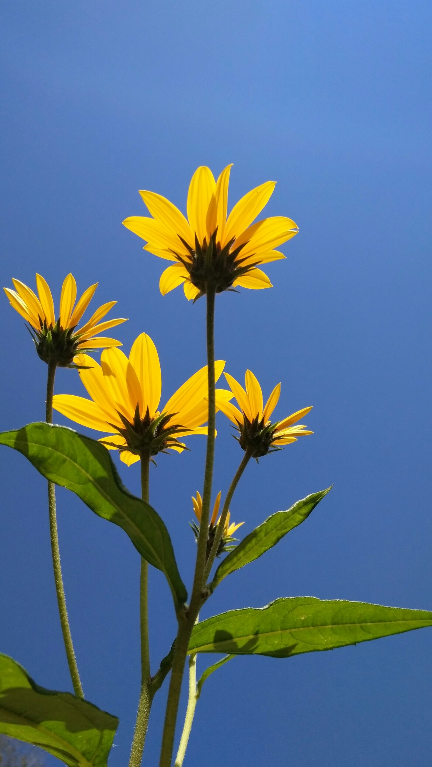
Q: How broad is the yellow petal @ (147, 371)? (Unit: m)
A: 0.011 m.
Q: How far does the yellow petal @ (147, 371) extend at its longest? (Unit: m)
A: 0.036 m.
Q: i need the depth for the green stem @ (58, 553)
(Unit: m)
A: 0.323 m.
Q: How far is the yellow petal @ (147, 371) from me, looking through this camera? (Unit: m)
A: 0.353 m.
